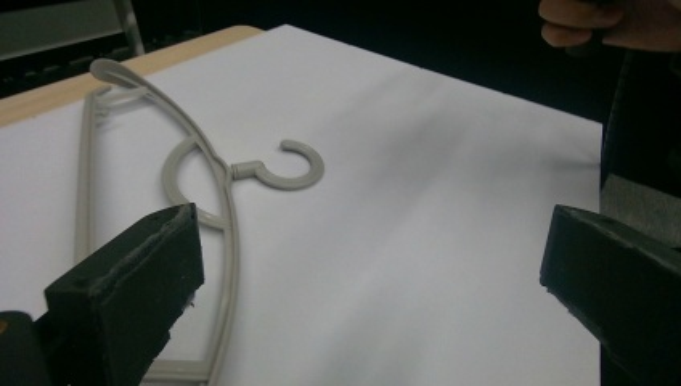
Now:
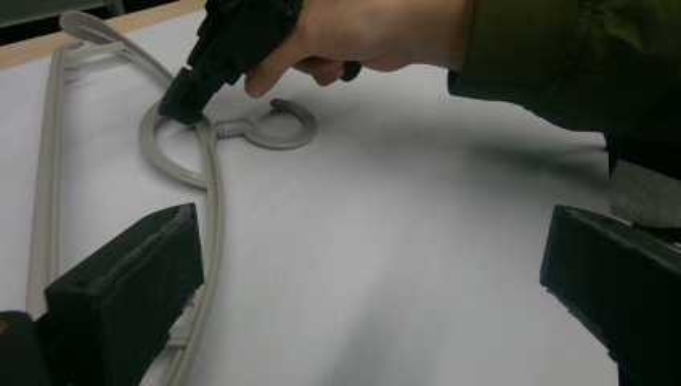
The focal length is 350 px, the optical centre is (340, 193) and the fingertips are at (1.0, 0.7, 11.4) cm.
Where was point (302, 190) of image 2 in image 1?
[310, 229]
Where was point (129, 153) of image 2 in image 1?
[153, 195]
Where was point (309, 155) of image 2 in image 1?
[317, 194]
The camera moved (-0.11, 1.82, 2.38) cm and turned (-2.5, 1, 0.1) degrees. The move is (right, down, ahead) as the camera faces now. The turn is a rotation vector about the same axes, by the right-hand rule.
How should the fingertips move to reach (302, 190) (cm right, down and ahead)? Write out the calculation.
Same point in image 1: (310, 229)
Lens distortion: small
With the camera's turn undone = (310, 229) rotated by (2.5, -1, -0.1) degrees = (304, 214)
Parallax in y = 214 − 190 = 24 px
Pixels from centre = 214 − 193 = 21 px
Depth = (focal length × move down − pixels from centre × move ahead) ÷ parallax = (350 × 1.82 − 21 × 2.38) ÷ 24 = (637 − 49.98) ÷ 24 = 587.02 ÷ 24 = 24.5 cm
Right of the camera = (x − centre x) × depth ÷ focal length = (302 − 340) × 24.5 ÷ 350 = -2.7 cm
Down from the camera = (y − centre y) × depth ÷ focal length = (190 − 193) × 24.5 ÷ 350 = -0.2 cm
From the fingertips = (right, down, depth) − fingertips = (-2.7, -0.2, 24.5) − (1.0, 0.7, 11.4) = (-3.7, -0.9, 13.1) cm
Between the fingers? no
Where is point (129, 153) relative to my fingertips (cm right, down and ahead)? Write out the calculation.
Same point in image 1: (153, 195)
Lens distortion: small
With the camera's turn undone = (153, 195) rotated by (2.5, -1, -0.1) degrees = (145, 180)
Parallax in y = 180 − 153 = 27 px
Pixels from centre = 180 − 193 = -13 px
Depth = (focal length × move down − pixels from centre × move ahead) ÷ parallax = (350 × 1.82 − (-13) × 2.38) ÷ 27 = (637 − (-30.94)) ÷ 27 = 667.94 ÷ 27 = 24.7 cm
Right of the camera ≈ -15.1 cm
Down from the camera ≈ -2.8 cm
From the fingertips = (right, down, depth) − fingertips = (-15.1, -2.8, 24.7) − (1.0, 0.7, 11.4) = (-16.1, -3.5, 13.3) cm
Between the fingers? no
